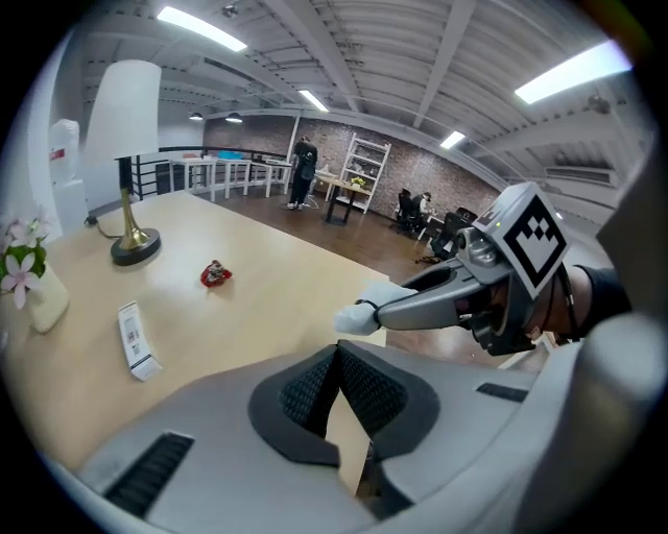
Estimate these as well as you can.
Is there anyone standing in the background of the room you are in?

Yes, there is.

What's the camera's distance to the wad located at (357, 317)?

Looks like 0.15m.

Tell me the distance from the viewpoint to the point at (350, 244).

Roughly 2.32m.

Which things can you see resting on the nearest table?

A lamp, flowers in a vase, a small white box and a crumpled red item

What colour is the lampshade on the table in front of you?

White

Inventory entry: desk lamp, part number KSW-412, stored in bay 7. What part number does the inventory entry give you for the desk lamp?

The part number for the desk lamp is KSW-412.

